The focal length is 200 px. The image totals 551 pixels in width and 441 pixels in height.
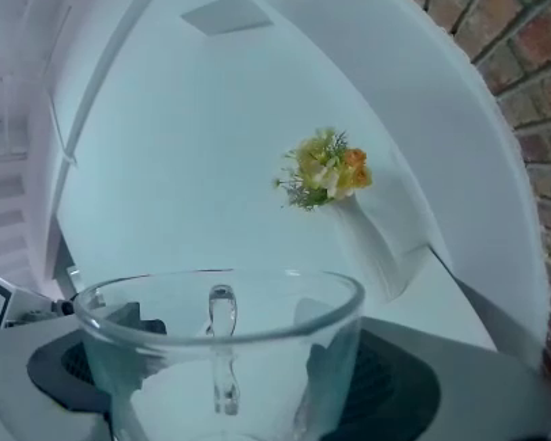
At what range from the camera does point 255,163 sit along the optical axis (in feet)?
1.871

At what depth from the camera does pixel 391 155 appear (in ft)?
1.478

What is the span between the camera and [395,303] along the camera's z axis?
37.6 centimetres

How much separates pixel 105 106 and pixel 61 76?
74.7 cm

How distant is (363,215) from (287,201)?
23.1cm

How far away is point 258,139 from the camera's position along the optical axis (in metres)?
0.547

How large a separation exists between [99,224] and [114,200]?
30.8cm

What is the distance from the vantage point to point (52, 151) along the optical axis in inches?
38.52

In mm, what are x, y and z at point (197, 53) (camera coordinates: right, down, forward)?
(-233, -559, 520)

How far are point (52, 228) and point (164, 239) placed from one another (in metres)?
2.136

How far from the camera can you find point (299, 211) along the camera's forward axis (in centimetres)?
56.8

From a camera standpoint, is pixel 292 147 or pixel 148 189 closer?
pixel 292 147

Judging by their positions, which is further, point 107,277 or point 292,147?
point 107,277

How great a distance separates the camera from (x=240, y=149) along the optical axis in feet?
1.877

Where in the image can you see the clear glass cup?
[217, 320]

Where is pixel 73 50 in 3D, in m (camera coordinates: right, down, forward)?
(-1.223, -1.097, 0.639)

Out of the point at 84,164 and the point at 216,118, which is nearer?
the point at 216,118

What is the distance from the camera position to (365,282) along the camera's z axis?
0.404m
